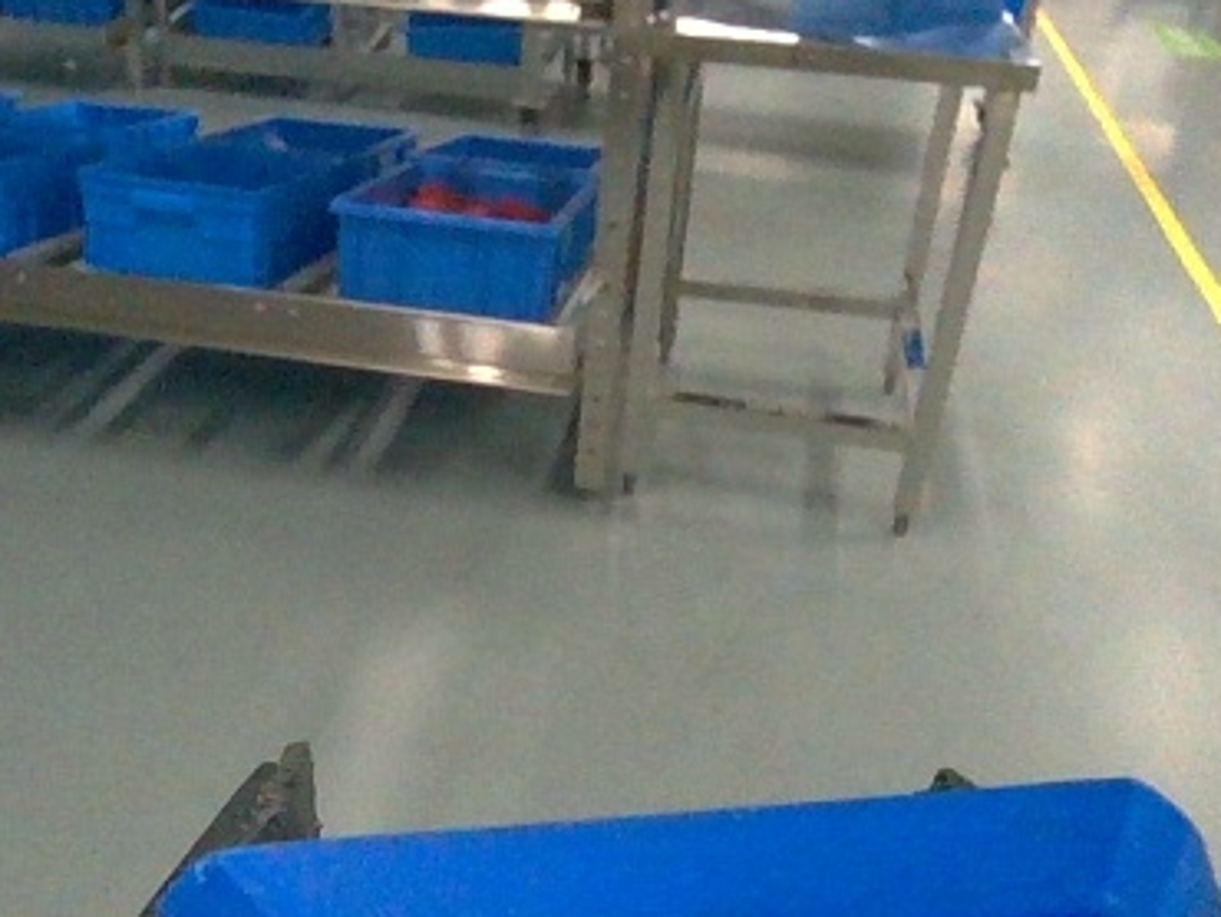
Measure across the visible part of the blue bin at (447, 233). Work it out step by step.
Real size ≈ 38.8 cm
Edge pixels: (342, 222), (585, 249)
Size in pixels = √((585 - 342)² + (249 - 222)²) = 244 px
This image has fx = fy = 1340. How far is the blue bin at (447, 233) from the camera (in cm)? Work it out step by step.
Depth = focal length × real size / size in pixels = 1340 × 38.8 / 244 = 213.1 cm
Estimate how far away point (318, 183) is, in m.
2.32
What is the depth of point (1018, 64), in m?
1.84
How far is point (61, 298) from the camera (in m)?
2.17
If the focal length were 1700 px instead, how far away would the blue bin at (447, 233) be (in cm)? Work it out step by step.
Depth = focal length × real size / size in pixels = 1700 × 38.8 / 244 = 270.3 cm
